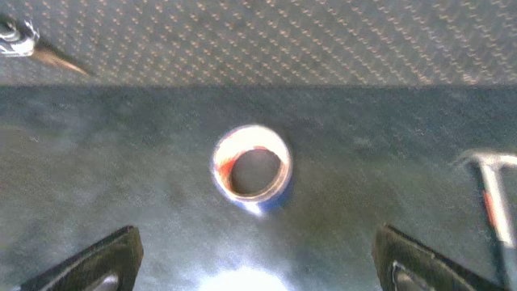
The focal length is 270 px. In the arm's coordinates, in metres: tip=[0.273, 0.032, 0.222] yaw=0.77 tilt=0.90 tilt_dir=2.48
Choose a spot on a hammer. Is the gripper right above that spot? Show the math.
Hammer: at (493, 161)
Where the gripper would land: (289, 249)
Gap right in the image ≈ 0.222 m
Gap up in the image ≈ 0.093 m
Image right, in the arm's axes = (cos(yaw), sin(yaw)) = (cos(0.77), sin(0.77)) = (0.718, 0.696)
Image up, in the arm's axes = (-sin(yaw), cos(yaw)) = (-0.696, 0.718)
Move = gap right × image right + gap up × image up = 0.222 × (0.718, 0.696) + 0.093 × (-0.696, 0.718) = (0.095, 0.221) m
Target = tip + move = (0.273, 0.032) + (0.095, 0.221) = (0.368, 0.253) m
Distance to move = √(0.095² + 0.221²) = 0.241 m
Lined up (within 0.02 m)? 0.241 ≥ 0.02, so no
